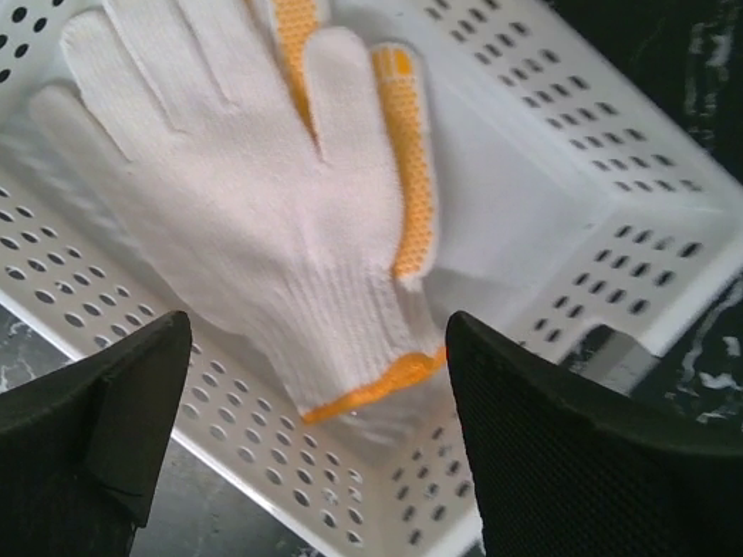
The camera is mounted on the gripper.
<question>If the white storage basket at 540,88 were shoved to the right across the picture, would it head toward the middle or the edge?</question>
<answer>the edge</answer>
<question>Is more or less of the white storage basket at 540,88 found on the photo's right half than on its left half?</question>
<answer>more</answer>
